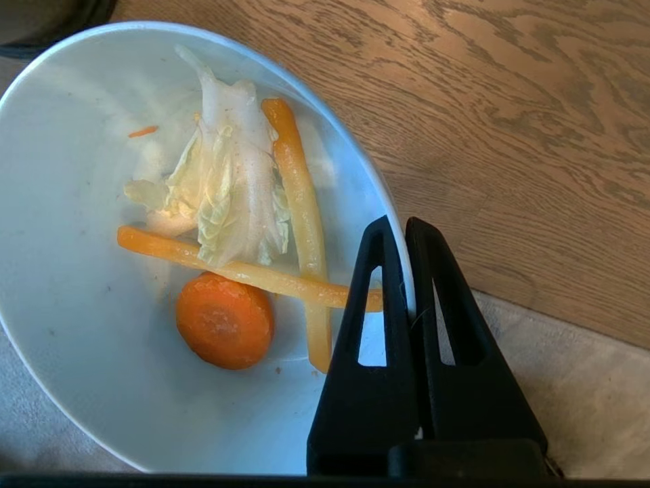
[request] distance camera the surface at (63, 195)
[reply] About 14.0 cm.
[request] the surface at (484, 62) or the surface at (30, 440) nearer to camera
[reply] The surface at (484, 62).
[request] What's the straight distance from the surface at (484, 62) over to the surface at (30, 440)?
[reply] About 96.0 cm.
